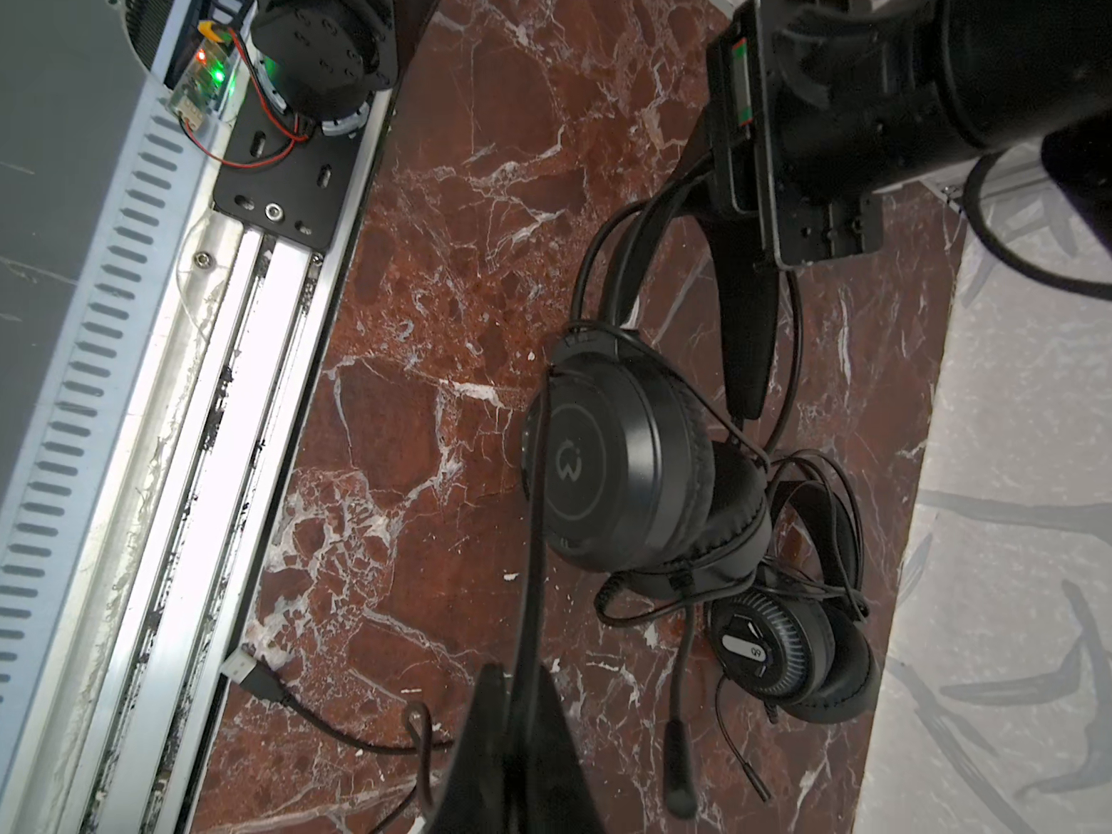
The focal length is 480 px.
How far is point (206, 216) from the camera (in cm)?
29.5
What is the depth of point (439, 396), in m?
0.360
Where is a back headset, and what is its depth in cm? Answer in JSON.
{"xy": [664, 505], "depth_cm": 20.6}
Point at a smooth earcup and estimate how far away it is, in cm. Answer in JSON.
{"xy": [845, 696], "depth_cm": 40.9}
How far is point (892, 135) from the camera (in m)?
0.161
